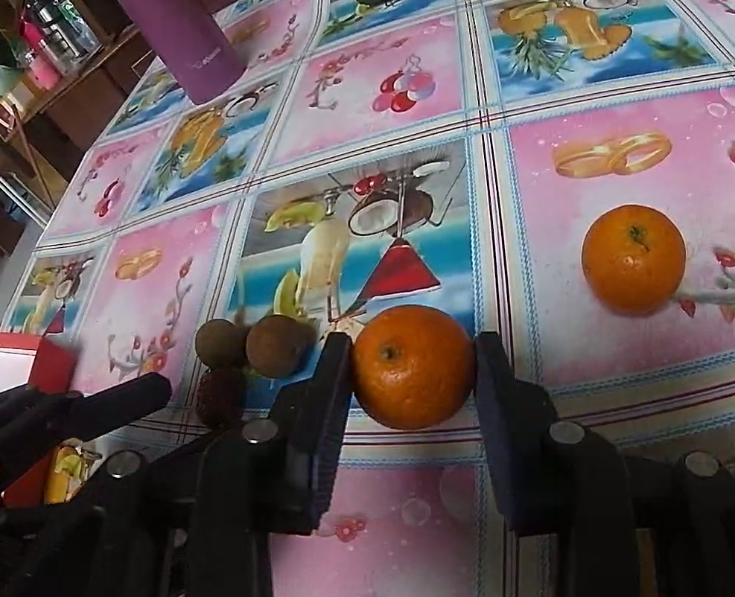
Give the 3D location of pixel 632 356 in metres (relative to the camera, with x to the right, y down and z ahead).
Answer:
(0.085, 0.022, 0.132)

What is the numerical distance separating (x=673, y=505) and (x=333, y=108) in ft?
0.922

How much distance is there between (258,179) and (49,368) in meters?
0.189

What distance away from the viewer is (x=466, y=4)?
0.945ft

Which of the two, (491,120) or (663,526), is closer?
(663,526)

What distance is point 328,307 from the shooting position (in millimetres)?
198

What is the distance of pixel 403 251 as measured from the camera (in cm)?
19.5

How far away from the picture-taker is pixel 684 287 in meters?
0.132

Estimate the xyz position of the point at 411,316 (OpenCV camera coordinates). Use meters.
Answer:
(0.011, 0.005, 0.115)

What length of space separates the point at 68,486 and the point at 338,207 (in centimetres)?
23.2

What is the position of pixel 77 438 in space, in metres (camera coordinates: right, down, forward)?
(-0.125, 0.064, 0.163)

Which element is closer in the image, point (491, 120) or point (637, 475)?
point (637, 475)

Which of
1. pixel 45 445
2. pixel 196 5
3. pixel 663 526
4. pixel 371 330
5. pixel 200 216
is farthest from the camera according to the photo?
pixel 196 5

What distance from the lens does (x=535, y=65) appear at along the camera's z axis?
0.722ft

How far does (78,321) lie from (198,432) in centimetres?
17.6

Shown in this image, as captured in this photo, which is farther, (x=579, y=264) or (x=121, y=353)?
(x=121, y=353)

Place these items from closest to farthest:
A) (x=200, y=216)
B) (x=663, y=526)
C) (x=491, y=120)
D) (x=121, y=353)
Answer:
(x=663, y=526), (x=491, y=120), (x=121, y=353), (x=200, y=216)

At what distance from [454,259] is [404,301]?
0.026 meters

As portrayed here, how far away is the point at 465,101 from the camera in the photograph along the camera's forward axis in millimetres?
227

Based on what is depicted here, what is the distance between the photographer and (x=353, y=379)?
0.378 feet

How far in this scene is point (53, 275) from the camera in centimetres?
35.0

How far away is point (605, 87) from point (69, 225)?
461 mm

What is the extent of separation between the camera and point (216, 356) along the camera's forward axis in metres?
0.195
